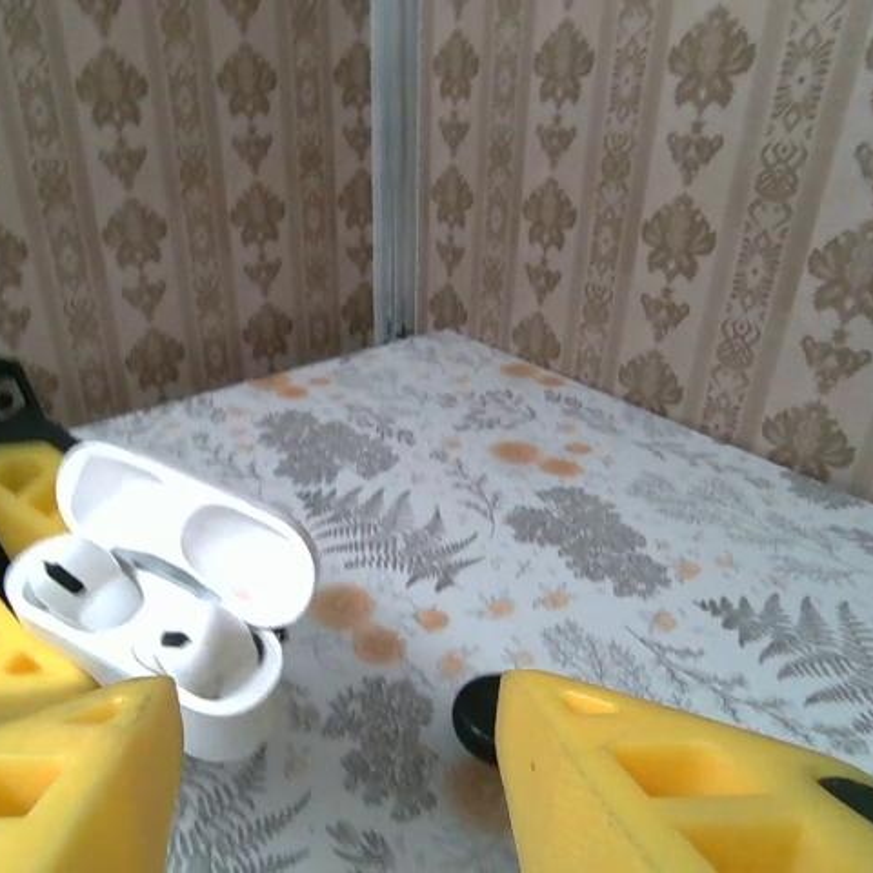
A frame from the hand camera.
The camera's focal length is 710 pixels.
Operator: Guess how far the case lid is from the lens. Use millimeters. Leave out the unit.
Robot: 146
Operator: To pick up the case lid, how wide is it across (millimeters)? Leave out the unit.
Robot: 18
